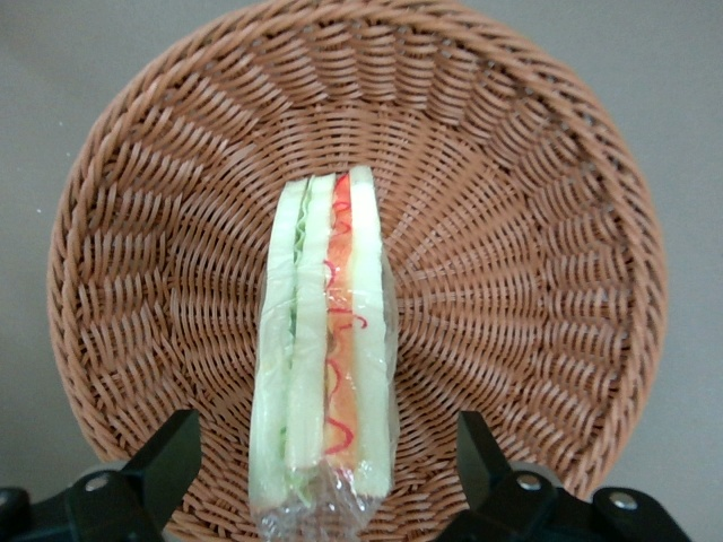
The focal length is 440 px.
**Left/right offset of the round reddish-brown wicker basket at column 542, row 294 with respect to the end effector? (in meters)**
My estimate is 0.11 meters right.

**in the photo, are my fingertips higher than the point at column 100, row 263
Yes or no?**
No.

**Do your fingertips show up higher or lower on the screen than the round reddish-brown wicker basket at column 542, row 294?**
In the frame, the fingertips appear lower than the round reddish-brown wicker basket at column 542, row 294.

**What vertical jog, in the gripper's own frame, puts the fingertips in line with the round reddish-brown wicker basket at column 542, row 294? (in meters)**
Move the gripper 0.03 meters up.

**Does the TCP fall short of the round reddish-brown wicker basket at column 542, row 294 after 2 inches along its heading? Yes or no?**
yes

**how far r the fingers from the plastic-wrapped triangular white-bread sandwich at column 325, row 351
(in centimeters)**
3 centimeters in a straight line.

